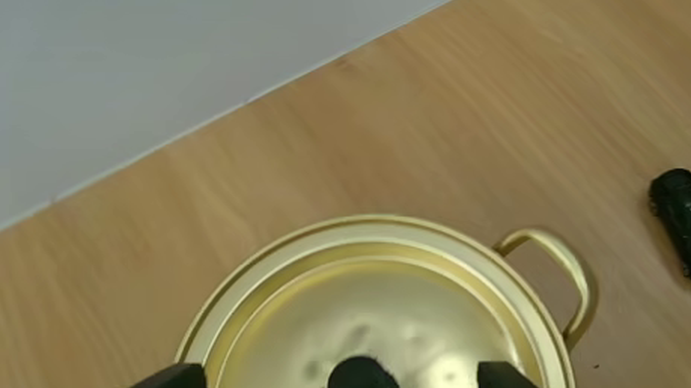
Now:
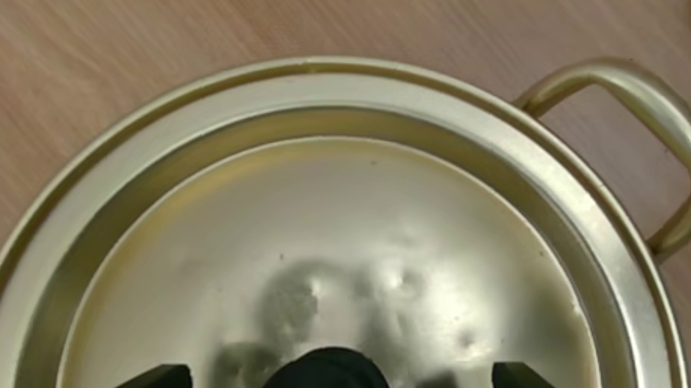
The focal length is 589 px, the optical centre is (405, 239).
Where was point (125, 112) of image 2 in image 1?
[265, 242]
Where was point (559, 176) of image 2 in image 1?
[511, 288]
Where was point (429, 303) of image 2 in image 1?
[428, 351]
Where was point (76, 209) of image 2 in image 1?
[245, 282]
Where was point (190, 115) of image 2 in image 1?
[311, 239]
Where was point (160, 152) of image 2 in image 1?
[293, 257]
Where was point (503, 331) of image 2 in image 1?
[470, 373]
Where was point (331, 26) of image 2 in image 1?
[399, 201]
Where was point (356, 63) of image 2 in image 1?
[403, 220]
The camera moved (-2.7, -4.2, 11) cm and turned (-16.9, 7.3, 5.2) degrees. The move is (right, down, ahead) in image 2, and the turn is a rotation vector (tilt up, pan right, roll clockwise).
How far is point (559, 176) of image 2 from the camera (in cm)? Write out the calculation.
Match in image 1: (511, 288)
Lens distortion: small
Corrected for the turn = (511, 288) rotated by (16.9, -7.3, -5.2) degrees = (432, 106)
Parallax in x = 432 − 559 = -127 px
Pixels from centre = 432 − 405 = 27 px
Depth = (focal length × move right − pixels from centre × move ahead) ÷ parallax = (589 × (-2.7) − 27 × 11) ÷ (-127) = (-1590.3 − 297) ÷ (-127) = -1887.3 ÷ (-127) = 14.9 cm
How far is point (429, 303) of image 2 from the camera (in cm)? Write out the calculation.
Match in image 1: (428, 351)
Lens distortion: small
Corrected for the turn = (428, 351) rotated by (16.9, -7.3, -5.2) degrees = (355, 177)
Parallax in y = 177 − 303 = -126 px
Pixels from centre = 177 − 239 = -62 px
Depth = (focal length × move down − pixels from centre × move ahead) ÷ parallax = (589 × (-4.2) − (-62) × 11) ÷ (-126) = (-2473.8 − (-682)) ÷ (-126) = -1791.8 ÷ (-126) = 14.2 cm
